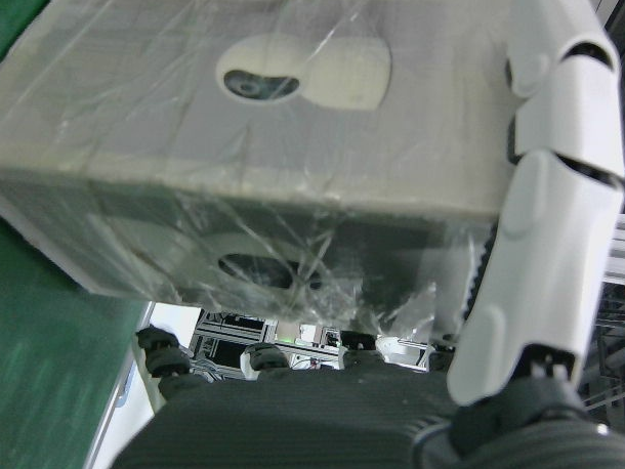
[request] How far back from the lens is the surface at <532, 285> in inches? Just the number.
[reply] 3.0
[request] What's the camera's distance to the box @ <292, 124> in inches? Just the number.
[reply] 4.1
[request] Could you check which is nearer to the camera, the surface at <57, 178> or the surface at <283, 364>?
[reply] surface at <57, 178>
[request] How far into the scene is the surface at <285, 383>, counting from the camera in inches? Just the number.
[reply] 4.0
